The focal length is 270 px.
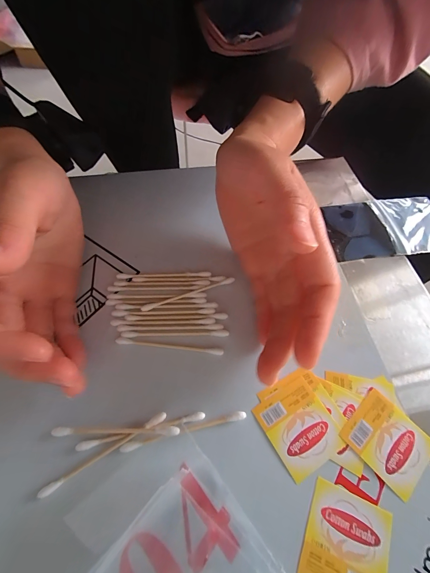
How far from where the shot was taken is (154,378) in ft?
0.57

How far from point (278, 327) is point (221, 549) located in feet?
0.37

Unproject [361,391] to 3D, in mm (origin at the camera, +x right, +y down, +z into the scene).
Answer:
(92, 66, 172)

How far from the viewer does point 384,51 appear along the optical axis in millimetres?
222

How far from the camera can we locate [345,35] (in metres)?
0.21

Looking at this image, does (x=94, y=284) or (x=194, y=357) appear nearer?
(x=194, y=357)

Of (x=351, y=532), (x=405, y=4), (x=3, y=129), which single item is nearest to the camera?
(x=351, y=532)

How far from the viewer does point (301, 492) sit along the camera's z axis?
14.4 cm

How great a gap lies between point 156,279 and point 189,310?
38mm

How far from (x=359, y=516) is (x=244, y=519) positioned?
0.06m

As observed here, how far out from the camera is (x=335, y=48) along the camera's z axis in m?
0.21

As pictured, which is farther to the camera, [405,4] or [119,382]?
[405,4]

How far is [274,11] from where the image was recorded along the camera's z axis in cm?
31.4

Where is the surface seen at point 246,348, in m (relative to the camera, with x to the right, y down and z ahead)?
(0.021, 0.042, 0.183)

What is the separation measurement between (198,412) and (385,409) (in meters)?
0.11

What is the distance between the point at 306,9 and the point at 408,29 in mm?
83

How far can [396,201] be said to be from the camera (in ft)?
0.86

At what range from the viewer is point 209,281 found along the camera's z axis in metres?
0.21

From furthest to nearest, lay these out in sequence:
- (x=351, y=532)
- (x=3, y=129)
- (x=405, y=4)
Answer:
1. (x=405, y=4)
2. (x=3, y=129)
3. (x=351, y=532)

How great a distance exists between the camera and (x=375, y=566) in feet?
0.43

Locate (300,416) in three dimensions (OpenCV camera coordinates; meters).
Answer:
(0.051, 0.077, 0.162)

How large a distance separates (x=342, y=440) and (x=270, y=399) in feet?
0.15
